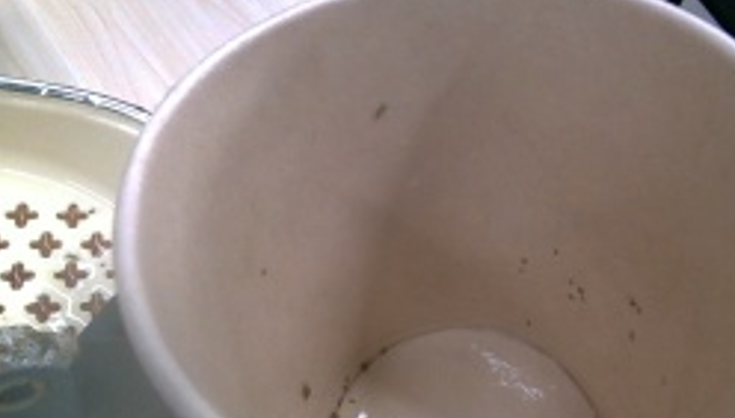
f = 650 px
**How far does the spot at pixel 158,28 lie from the point of view of this shot in millimetres?**
approximately 377 mm

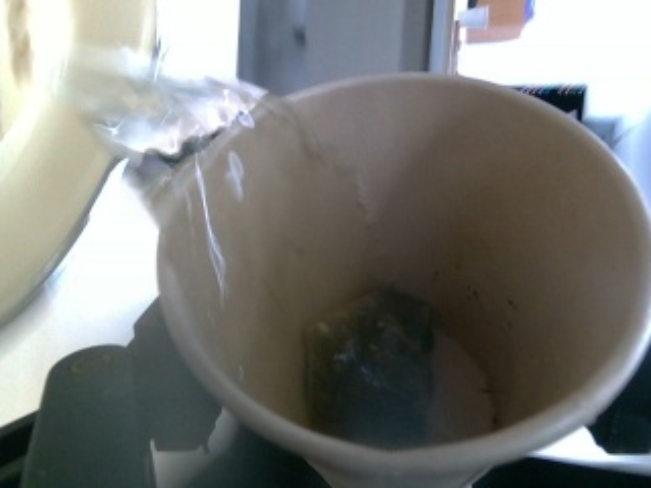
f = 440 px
**How far does the spot at pixel 637,96 lie from the point of view of this shot in millimetres?**
approximately 1432 mm

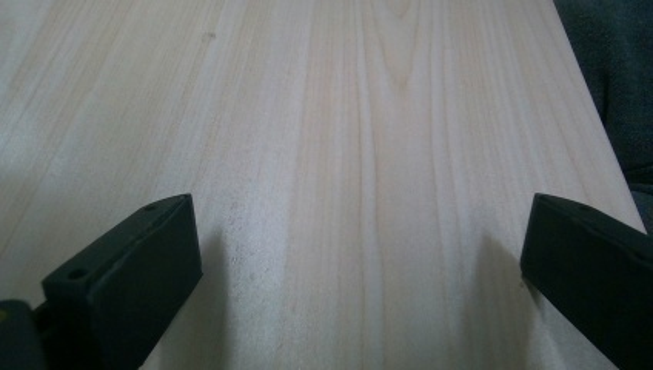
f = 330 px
**How far does the spot at pixel 609,114 lie from the point of view of this shot in millimetres?**
approximately 205 mm

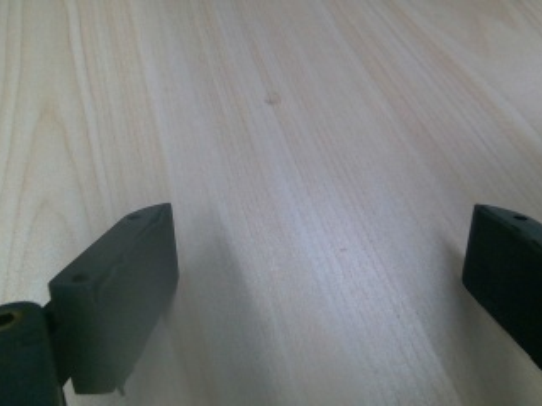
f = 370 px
**How far does the spot at pixel 244,386 lie from the point of view of this shot in millimetres?**
approximately 89 mm

